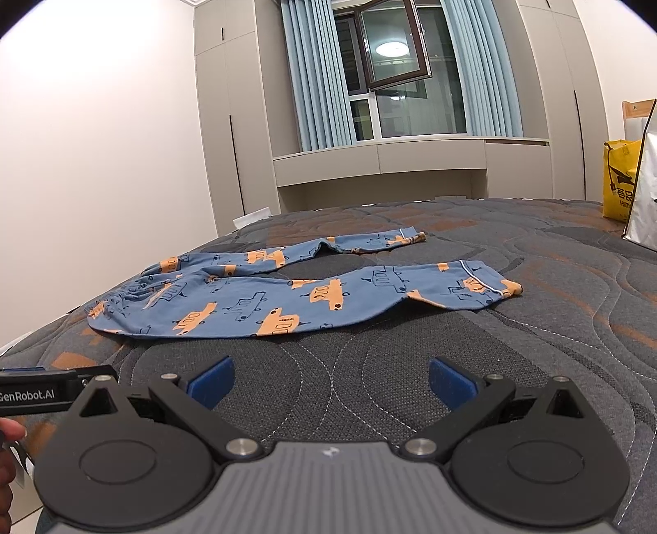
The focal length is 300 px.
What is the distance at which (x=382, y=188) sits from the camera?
218.3 cm

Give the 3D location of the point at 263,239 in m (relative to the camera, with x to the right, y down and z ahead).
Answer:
(-0.203, -0.134, 0.868)

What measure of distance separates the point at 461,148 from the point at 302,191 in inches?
48.09

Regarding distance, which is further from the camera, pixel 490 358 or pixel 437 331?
pixel 437 331

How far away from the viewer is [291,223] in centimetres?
110.1

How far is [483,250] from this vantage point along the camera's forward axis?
0.495m

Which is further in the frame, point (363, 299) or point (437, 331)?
point (363, 299)

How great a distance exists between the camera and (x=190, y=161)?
1.826 metres

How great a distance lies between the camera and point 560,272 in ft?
1.165

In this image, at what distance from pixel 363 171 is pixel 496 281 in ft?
5.262

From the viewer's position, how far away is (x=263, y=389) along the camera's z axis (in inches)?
8.66

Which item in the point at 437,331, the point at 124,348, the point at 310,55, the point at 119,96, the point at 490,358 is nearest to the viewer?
the point at 490,358

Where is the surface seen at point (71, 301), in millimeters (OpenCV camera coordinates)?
(-1242, 79, 1046)

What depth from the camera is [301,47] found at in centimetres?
190.6

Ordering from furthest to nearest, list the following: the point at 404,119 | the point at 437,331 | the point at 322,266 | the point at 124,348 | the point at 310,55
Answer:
the point at 404,119, the point at 310,55, the point at 322,266, the point at 124,348, the point at 437,331

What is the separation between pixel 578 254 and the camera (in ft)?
1.380

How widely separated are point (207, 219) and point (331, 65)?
1.530 meters

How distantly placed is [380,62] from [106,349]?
275.3cm

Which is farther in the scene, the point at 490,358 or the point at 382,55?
the point at 382,55

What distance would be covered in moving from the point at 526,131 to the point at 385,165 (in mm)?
1185

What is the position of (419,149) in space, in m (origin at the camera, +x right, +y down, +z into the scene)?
(0.518, -0.809, 1.640)

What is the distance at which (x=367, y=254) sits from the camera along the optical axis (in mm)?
569

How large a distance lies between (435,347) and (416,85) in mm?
2812
